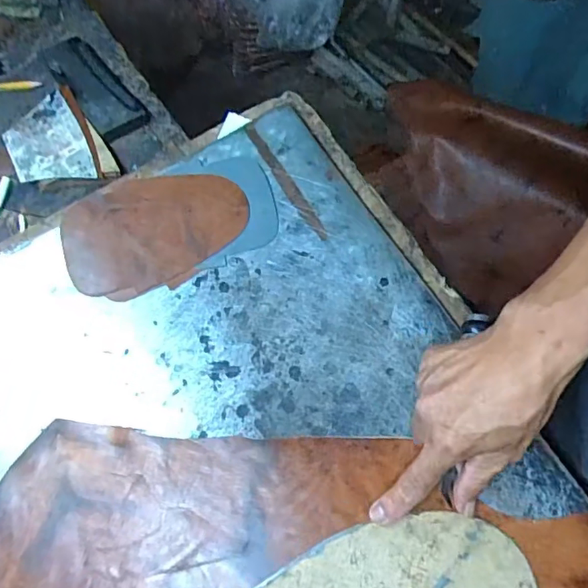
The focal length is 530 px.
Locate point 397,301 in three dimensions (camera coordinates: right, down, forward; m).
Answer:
(0.087, 0.006, 0.447)

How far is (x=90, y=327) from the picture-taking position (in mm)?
447

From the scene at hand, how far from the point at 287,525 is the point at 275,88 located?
1.58 meters

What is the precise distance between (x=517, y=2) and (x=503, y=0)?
0.04 m

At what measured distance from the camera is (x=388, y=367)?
429 mm

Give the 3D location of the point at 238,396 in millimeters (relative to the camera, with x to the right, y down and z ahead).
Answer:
(-45, 82, 424)

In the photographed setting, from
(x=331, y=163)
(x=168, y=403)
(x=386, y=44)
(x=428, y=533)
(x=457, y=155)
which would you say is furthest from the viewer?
(x=386, y=44)

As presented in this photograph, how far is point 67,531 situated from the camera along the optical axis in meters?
0.39

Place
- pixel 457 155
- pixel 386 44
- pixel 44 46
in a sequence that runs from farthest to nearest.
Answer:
pixel 386 44 > pixel 457 155 > pixel 44 46

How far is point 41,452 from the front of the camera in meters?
0.41

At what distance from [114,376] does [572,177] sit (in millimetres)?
1268

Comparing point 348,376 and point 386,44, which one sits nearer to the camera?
point 348,376

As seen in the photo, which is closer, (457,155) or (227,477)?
(227,477)

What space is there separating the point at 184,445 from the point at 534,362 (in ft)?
0.85

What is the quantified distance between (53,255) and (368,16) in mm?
1520

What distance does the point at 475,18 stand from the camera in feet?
5.08

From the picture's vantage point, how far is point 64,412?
1.377 ft

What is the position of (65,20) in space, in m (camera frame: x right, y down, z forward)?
(-0.270, -0.323, 0.625)

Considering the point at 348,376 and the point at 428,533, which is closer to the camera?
the point at 428,533

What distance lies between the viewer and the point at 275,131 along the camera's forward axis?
1.650 ft

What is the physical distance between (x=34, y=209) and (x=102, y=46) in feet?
0.71

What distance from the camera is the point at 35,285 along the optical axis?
46.7cm

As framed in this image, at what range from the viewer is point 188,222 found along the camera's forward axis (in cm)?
47.3
